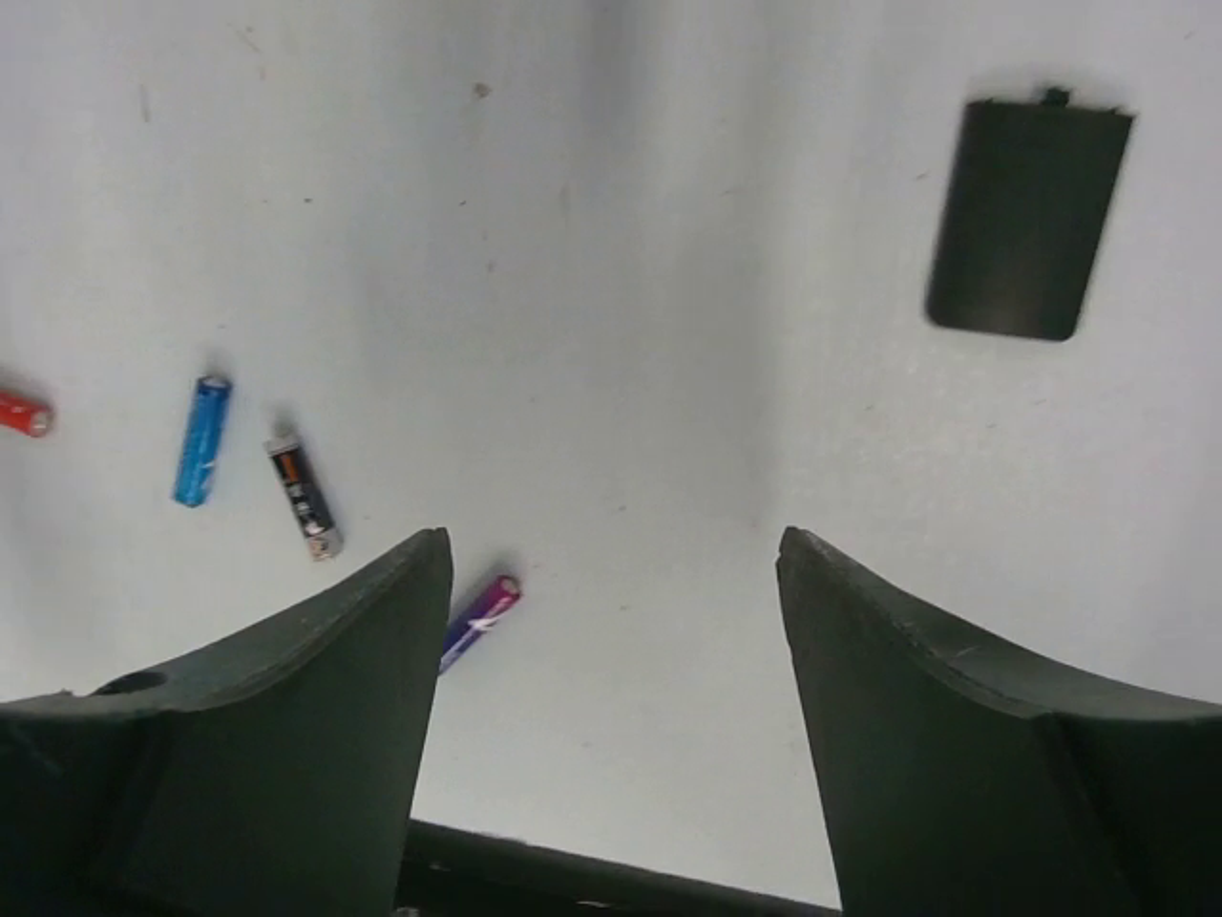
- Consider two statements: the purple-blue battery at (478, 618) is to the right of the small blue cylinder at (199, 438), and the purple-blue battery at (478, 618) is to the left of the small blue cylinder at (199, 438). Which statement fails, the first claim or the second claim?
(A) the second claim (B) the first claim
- A
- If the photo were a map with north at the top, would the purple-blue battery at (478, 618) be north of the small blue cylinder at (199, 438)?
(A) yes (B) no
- B
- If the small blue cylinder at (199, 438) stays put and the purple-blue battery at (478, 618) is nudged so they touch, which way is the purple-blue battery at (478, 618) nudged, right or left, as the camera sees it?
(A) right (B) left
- B
